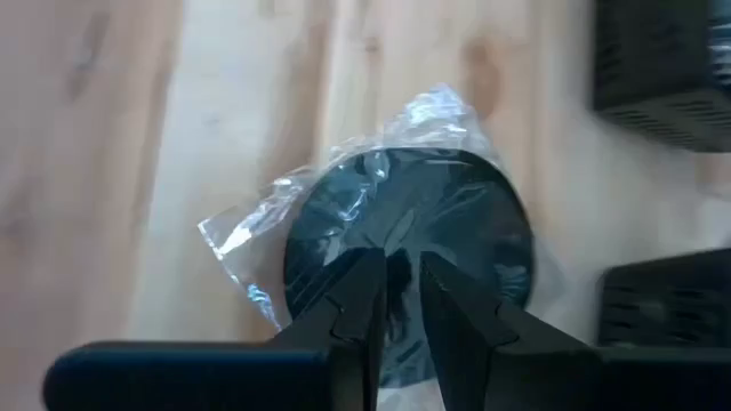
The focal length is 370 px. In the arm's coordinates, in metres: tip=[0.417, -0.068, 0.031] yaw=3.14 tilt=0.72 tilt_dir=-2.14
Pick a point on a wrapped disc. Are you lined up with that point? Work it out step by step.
Wrapped disc: at (407, 257)
Spot straight below the gripper: (392, 274)
Gap right in the image ≈ 0.005 m
Gap up in the image ≈ 0.006 m
Image right, in the arm's axes = (cos(yaw), sin(yaw)) = (cos(3.14), sin(3.14)) = (-1.000, 0.002)
Image up, in the arm's axes = (-sin(yaw), cos(yaw)) = (-0.002, -1.000)
Move = gap right * image right + gap up * image up = 0.005 * (-1.000, 0.002) + 0.006 * (-0.002, -1.000) = (-0.005, -0.006) m
Goal = tip + move = (0.417, -0.068) + (-0.005, -0.006) = (0.412, -0.074) m
Length of the move = sqrt((-0.005)^2 + (-0.006)^2) = 0.008 m
Lined up (within 0.02 m)? 0.008 < 0.02, so yes
